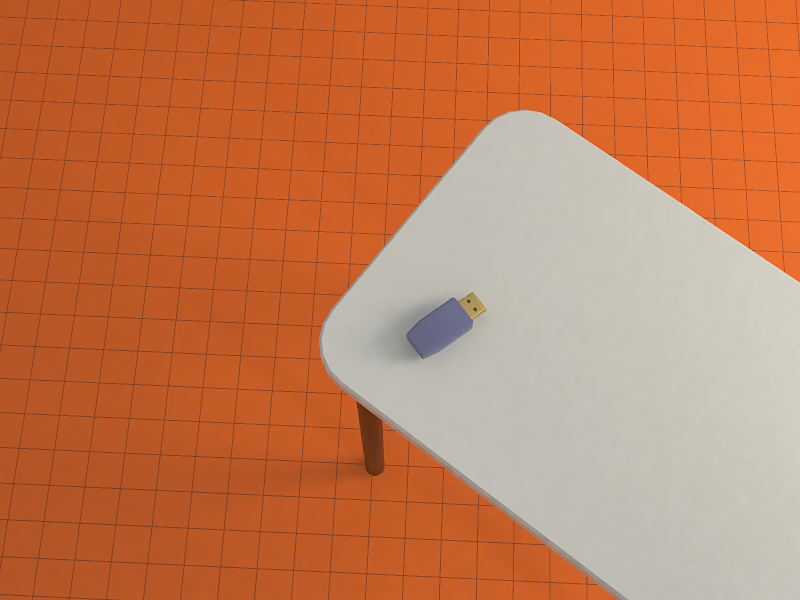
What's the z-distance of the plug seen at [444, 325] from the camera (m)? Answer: 0.374 meters
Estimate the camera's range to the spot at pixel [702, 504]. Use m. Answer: 0.362 meters
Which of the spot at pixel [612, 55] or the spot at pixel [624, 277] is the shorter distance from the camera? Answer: the spot at pixel [624, 277]
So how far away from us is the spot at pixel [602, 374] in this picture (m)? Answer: 0.376 meters
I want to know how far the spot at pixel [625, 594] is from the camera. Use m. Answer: 0.353 meters
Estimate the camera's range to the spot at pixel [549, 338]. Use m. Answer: 0.380 meters
